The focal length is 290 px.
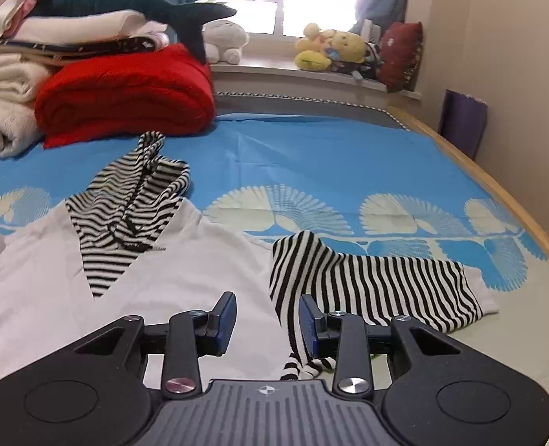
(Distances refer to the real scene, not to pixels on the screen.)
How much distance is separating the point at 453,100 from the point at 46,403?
4.626 feet

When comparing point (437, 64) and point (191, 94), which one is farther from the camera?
point (437, 64)

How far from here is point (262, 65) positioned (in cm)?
117.4

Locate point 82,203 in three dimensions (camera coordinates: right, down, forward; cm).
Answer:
(-36.7, -4.0, 47.6)

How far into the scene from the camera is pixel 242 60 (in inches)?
48.54

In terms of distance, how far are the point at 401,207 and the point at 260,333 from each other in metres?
0.428

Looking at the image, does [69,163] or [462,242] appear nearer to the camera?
[462,242]

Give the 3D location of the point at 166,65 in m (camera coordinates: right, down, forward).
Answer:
(-0.305, -0.454, 0.713)

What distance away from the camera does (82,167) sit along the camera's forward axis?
62.8 cm

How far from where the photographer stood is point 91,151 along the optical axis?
69.8cm

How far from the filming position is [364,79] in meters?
1.210

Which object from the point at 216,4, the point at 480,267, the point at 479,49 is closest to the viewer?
the point at 480,267

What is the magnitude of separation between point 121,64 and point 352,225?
0.740m

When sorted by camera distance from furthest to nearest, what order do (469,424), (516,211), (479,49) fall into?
(479,49) > (516,211) > (469,424)

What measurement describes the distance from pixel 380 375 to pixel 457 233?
0.423 m

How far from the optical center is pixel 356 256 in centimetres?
44.8

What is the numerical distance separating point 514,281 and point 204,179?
0.688 metres

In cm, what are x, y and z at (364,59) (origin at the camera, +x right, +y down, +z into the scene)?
(44.0, -80.1, 123.0)

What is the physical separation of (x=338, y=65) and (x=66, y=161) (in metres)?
1.207

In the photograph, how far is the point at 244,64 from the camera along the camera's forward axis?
117.2 cm

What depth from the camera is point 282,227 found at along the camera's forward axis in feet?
1.664

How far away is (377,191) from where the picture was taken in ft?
2.106
